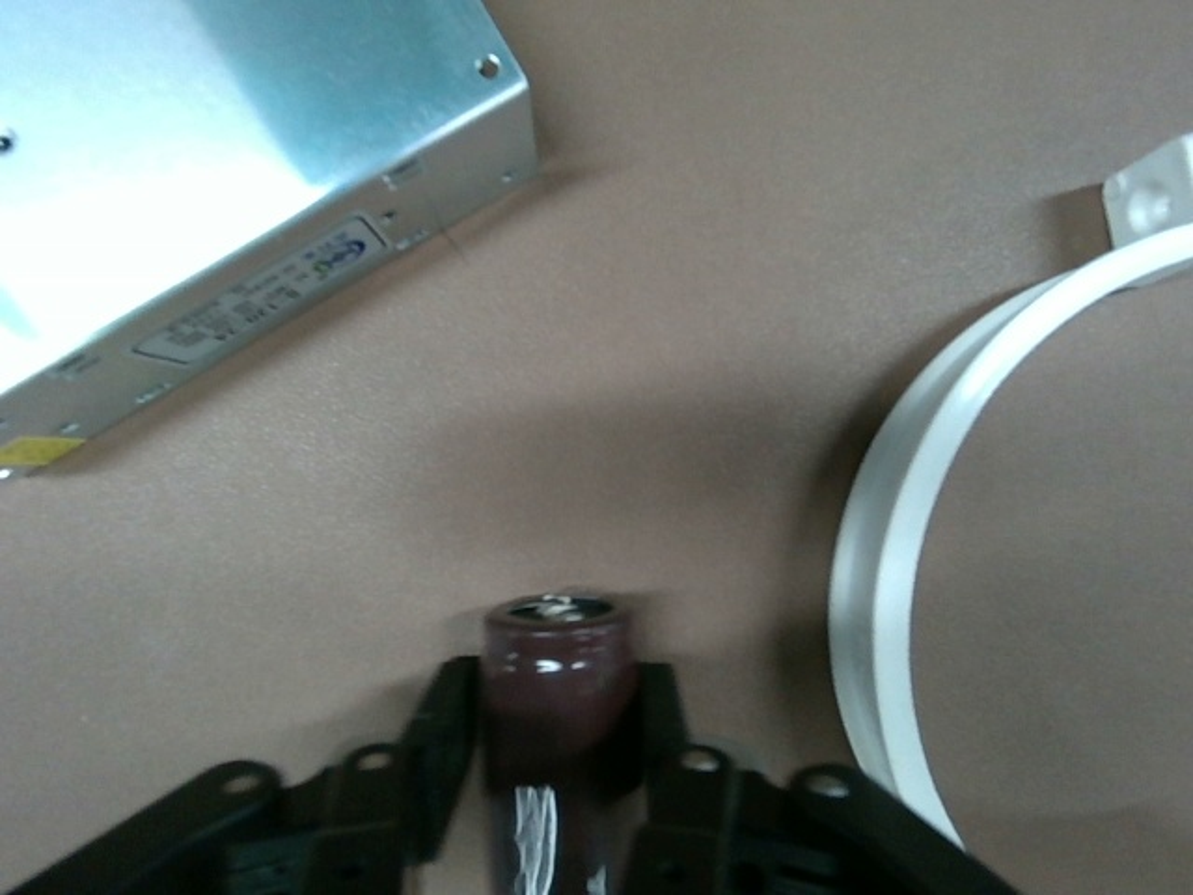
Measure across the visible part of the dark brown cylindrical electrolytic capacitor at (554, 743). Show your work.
Physical size ~ 2.6 cm
Endpoints: (485, 743), (623, 743)
Size in the image = 623 - 485 = 138 px
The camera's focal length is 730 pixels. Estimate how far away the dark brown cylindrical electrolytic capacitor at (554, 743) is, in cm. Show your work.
Distance from the camera = focal length * physical size / size in the image = 730 * 2.6 / 138 = 13.8 cm
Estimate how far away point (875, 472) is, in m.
0.153
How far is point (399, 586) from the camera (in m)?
0.157
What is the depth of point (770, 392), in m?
0.161
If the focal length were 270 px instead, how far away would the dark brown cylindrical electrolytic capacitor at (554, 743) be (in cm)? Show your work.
Distance from the camera = focal length * physical size / size in the image = 270 * 2.6 / 138 = 5.1 cm
